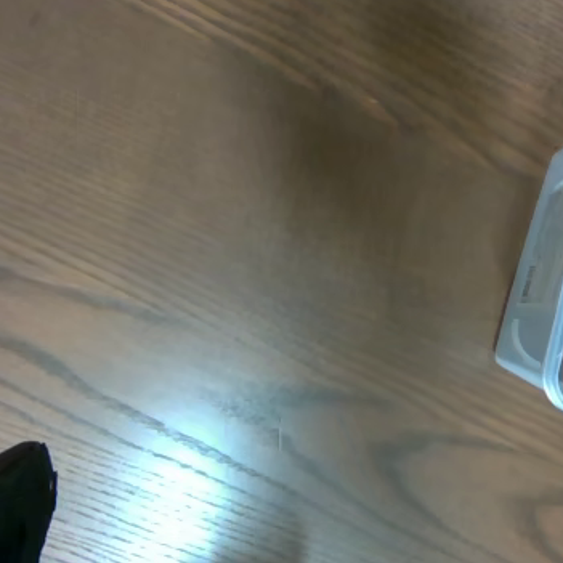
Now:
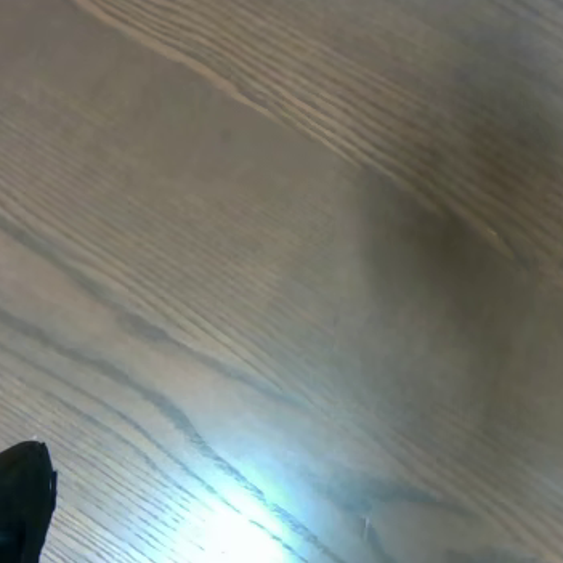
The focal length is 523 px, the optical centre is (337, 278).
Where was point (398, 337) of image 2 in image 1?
[283, 233]
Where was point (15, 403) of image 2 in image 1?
out of view
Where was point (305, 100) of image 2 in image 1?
out of view
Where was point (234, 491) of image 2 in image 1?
[130, 428]
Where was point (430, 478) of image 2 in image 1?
[339, 375]
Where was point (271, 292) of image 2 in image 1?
[130, 204]
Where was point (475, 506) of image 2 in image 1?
[389, 393]
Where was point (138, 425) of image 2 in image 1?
[3, 380]
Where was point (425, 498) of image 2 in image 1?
[337, 395]
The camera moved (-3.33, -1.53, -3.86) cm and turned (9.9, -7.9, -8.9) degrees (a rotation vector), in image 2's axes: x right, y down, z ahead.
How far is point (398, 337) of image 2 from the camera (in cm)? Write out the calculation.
Same point in image 1: (283, 233)
Lens distortion: small
Corrected for the turn = (283, 233) rotated by (-9.9, 7.9, 8.9) degrees = (356, 321)
Parallax in x = 356 − 398 = -42 px
Pixels from centre = 356 − 337 = 19 px
Depth = (focal length × move right − pixels from centre × move ahead) ÷ parallax = (523 × (-3.33) − 19 × (-3.86)) ÷ (-42) = (-1741.59 − (-73.34)) ÷ (-42) = -1668.25 ÷ (-42) = 39.7 cm
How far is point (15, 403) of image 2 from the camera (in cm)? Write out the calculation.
Same point in image 1: out of view, so can't triangulate
Depth by eye ≈ 38.6 cm
